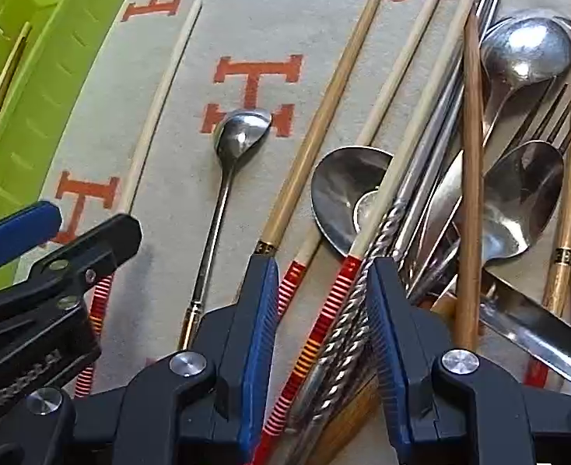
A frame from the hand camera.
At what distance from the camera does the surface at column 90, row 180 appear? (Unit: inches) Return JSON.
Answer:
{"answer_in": 9.3}
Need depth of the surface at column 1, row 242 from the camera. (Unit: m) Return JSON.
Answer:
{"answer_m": 0.184}
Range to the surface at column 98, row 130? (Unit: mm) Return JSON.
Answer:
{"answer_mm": 247}
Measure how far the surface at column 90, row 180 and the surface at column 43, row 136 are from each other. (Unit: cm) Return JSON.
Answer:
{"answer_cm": 4.3}
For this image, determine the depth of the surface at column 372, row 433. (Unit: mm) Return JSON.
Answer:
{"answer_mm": 156}
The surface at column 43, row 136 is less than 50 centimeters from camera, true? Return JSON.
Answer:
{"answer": true}
